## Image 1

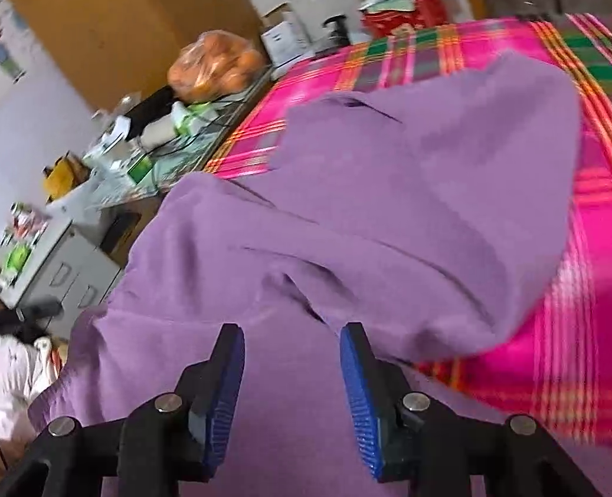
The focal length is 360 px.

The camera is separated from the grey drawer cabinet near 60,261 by 43 inches.
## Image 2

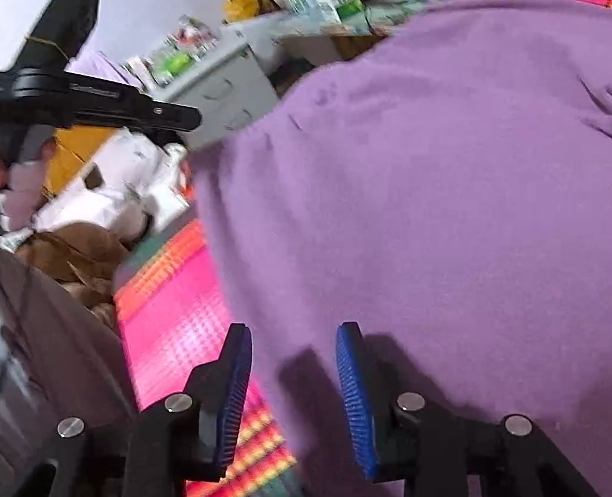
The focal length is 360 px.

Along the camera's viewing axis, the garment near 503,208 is 5 inches out.
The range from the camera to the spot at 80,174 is 46 inches.
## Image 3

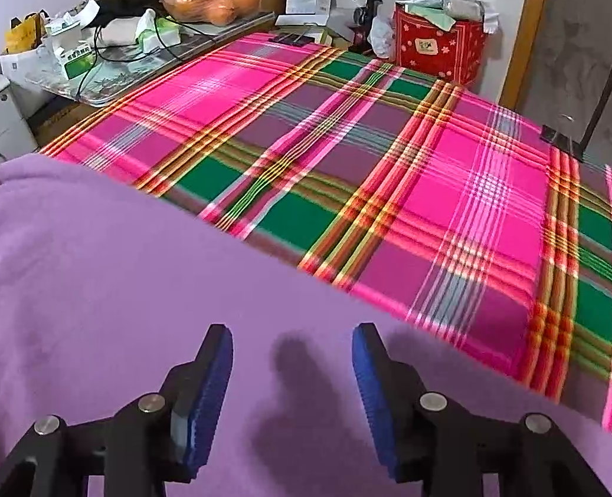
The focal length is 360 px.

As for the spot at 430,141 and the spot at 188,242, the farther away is the spot at 430,141.
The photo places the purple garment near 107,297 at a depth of 7 inches.
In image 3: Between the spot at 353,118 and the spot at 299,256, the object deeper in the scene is the spot at 353,118.
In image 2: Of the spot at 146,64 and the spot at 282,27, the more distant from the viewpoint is the spot at 146,64.
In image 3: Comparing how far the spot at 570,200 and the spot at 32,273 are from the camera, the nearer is the spot at 32,273.
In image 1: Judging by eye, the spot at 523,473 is 2 inches from the camera.
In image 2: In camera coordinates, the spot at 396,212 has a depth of 6 inches.
